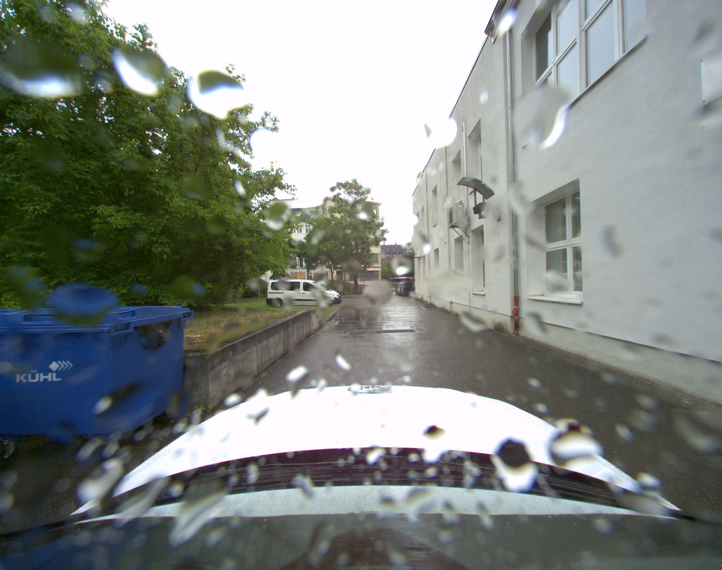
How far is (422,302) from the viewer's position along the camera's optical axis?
61.3 feet

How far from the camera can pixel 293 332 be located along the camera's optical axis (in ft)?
21.3

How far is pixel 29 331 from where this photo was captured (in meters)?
2.26

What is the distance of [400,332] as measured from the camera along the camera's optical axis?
330 inches

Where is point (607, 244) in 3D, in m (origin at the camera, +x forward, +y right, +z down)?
(4.43, 3.96, -0.62)

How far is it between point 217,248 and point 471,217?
8.37 metres

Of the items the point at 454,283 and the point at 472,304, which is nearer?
the point at 472,304

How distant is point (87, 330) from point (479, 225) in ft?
31.5

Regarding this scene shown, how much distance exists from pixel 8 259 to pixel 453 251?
1277 centimetres

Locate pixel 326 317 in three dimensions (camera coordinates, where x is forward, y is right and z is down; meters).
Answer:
(12.05, -1.76, 1.50)

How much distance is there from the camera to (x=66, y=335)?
2294mm

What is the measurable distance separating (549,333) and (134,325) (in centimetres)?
713

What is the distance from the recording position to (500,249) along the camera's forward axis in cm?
779

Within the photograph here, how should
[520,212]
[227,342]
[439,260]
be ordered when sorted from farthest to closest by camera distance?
1. [439,260]
2. [520,212]
3. [227,342]

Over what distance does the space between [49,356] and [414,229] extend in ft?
73.9

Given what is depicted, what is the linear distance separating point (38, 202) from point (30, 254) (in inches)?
44.1

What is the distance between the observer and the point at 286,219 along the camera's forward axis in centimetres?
774

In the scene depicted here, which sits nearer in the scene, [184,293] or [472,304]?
[184,293]

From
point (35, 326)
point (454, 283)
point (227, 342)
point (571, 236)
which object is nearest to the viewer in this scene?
point (35, 326)

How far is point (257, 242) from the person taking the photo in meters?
8.15

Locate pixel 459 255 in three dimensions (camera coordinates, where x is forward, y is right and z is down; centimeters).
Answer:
(1210, 417, -125)

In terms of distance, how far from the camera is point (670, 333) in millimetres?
3506

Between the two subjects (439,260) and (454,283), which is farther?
(439,260)
